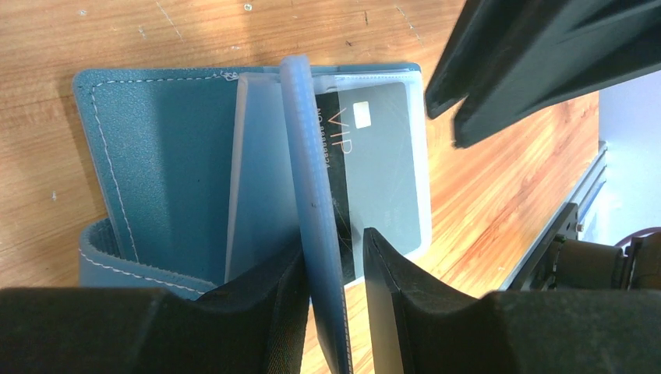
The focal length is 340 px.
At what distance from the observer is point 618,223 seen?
24.07 inches

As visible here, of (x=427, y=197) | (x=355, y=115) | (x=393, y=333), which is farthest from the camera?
(x=427, y=197)

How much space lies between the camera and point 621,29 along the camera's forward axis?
0.303ft

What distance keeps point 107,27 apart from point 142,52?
1.0 cm

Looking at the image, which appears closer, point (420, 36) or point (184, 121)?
point (184, 121)

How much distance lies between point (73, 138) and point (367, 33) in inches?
5.18

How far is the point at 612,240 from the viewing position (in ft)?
2.059

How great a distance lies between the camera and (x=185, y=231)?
0.111m

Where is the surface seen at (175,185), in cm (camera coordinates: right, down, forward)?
(-5.2, -0.2, 10.8)

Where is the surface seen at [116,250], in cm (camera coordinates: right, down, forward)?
(-6.6, 1.8, 10.0)

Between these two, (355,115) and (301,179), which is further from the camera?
(355,115)

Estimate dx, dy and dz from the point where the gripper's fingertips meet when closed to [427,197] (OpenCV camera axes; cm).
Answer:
(4.9, -1.5, 2.8)

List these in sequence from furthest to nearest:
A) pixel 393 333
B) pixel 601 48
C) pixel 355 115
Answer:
pixel 355 115 > pixel 601 48 > pixel 393 333

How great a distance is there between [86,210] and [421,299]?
0.097 meters

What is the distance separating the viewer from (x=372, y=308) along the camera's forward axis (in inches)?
4.34

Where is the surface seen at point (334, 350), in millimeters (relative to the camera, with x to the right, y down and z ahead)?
(-1, 54, 113)

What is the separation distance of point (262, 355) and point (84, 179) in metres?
0.077

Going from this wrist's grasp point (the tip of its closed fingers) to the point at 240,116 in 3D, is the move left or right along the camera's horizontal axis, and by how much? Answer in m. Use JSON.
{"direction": "left", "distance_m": 0.032}

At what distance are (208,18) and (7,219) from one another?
8.4cm

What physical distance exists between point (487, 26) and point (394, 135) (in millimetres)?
69

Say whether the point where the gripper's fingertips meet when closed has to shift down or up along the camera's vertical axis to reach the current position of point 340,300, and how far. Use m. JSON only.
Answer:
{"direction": "down", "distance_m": 0.017}

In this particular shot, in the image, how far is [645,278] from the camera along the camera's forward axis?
11.97 inches

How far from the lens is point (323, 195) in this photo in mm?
106

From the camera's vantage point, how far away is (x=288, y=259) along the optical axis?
104mm

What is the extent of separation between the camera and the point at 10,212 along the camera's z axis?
0.087 meters

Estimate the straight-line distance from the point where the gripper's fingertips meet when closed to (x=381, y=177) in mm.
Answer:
34

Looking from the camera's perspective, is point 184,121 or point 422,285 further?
point 184,121
